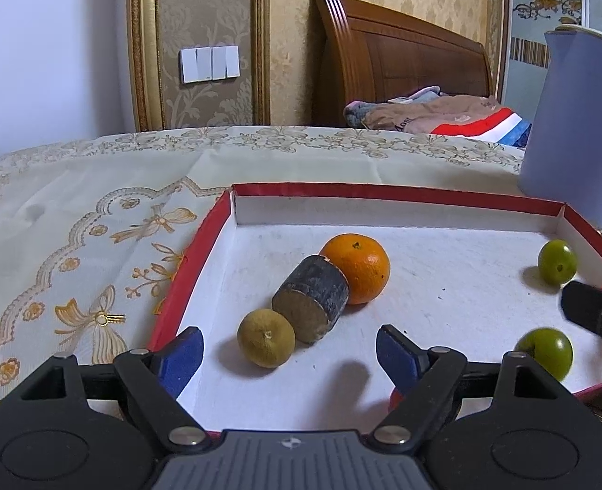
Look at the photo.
Input: is the camera less than 700 mm away from the wooden bed headboard at (388, 59)
Answer in JSON.
Output: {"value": false}
Input: is the camera less than 70 mm away from the dull yellow-green citrus at (266, 337)
Answer in JSON.
Output: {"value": false}
Input: is the camera less than 250 mm away from the dark stubby cylinder at (311, 305)
Answer in JSON.
Output: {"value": true}
Input: is the camera less than 2000 mm away from pixel (384, 68)
Answer in JSON.
Output: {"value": true}
Input: is the camera less than 500 mm away from the red-rimmed white tray at (388, 193)
Answer in JSON.
Output: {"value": true}
Input: is the camera less than 120 mm away from the embroidered tablecloth at (60, 241)
Answer in JSON.
Output: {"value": false}
Input: camera to pixel (497, 38) distance pls
[millimeters] Answer in JSON.
Output: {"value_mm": 2202}
